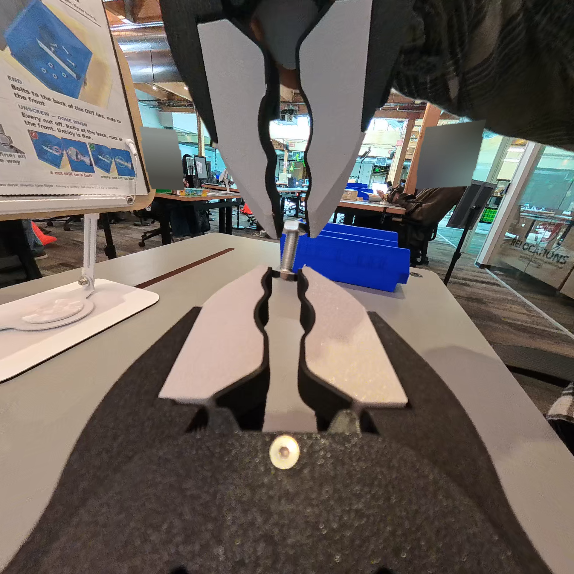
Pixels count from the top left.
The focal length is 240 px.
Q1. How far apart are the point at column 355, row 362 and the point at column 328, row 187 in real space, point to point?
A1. approximately 8.4 centimeters

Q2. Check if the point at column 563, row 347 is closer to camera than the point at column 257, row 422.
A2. no

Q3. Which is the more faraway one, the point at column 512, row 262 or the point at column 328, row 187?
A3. the point at column 512, row 262

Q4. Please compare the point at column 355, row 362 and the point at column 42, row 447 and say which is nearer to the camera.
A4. the point at column 355, row 362

